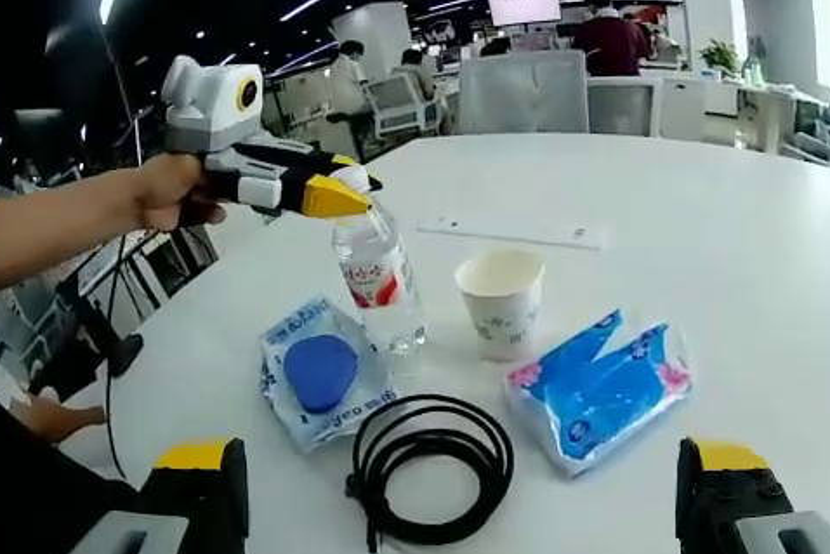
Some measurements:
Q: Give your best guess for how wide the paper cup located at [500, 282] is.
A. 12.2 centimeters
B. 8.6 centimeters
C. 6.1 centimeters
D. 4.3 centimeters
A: C.
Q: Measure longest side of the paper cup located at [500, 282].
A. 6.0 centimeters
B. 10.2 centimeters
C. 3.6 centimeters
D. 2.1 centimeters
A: B.
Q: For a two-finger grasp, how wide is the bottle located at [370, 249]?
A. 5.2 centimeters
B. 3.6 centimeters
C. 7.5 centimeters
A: A.
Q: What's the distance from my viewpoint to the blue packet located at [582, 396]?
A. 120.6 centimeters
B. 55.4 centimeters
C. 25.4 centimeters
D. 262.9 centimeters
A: C.
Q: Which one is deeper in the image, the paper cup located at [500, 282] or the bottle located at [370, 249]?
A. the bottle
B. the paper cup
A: B.
